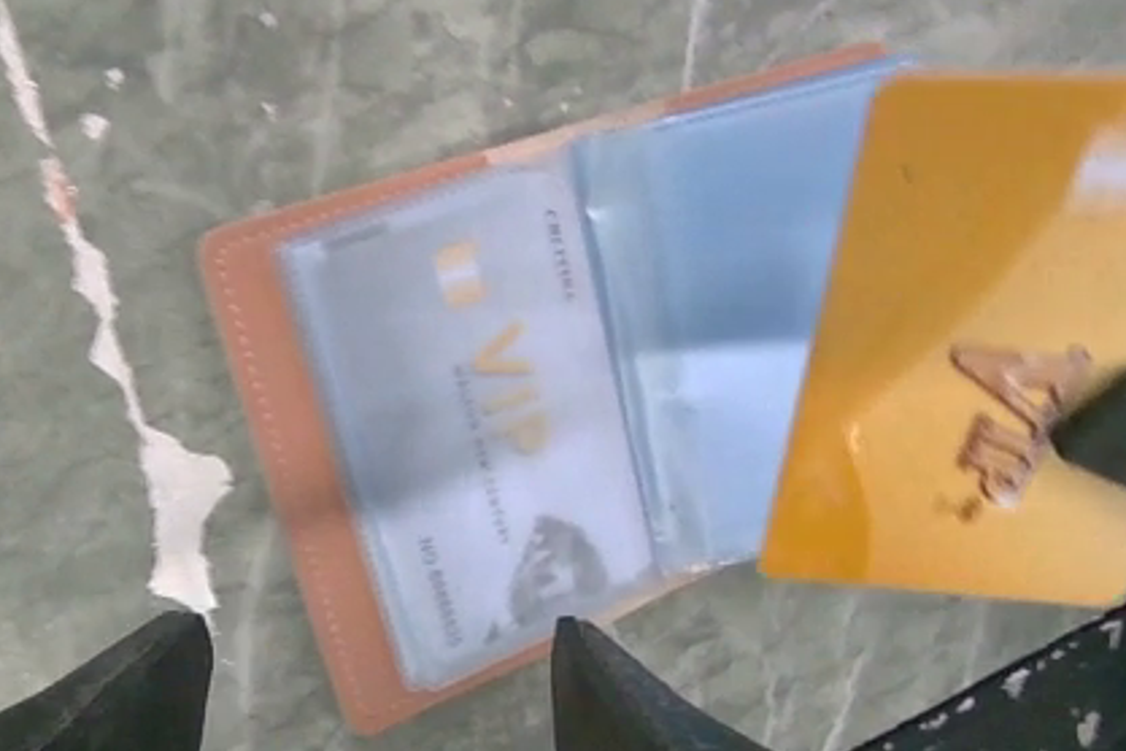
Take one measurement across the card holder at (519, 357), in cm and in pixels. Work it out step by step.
Real size ~ 10.2 cm
Opposite edges: (540, 139), (675, 583)
Apparent size = sqrt((675 - 540)**2 + (583 - 139)**2) = 464 px
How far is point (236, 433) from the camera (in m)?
0.199
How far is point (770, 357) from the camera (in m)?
0.228
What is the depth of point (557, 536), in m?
0.222
